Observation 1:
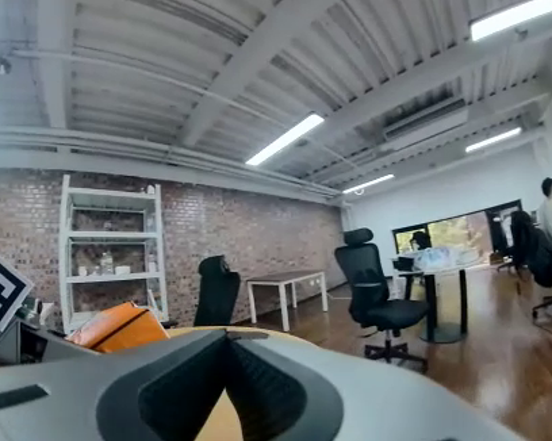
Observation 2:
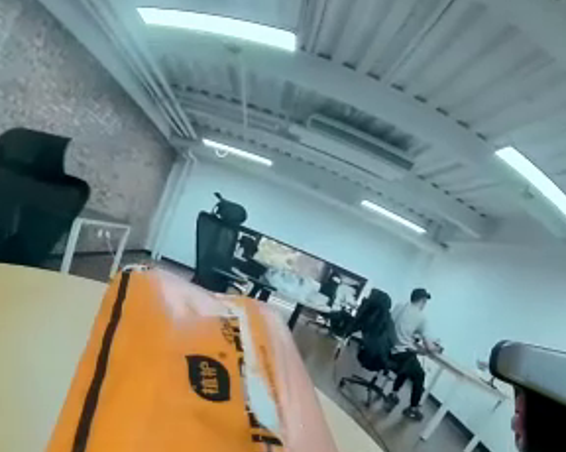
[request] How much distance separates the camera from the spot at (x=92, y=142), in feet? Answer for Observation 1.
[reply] 5.4
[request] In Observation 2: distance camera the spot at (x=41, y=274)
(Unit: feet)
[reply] 1.7
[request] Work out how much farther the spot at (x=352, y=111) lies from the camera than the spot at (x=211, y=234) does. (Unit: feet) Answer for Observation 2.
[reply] 5.6
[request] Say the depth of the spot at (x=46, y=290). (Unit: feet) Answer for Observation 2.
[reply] 1.5
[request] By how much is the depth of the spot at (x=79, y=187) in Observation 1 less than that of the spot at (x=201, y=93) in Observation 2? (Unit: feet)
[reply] 8.2
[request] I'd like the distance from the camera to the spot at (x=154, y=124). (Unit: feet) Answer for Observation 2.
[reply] 15.0
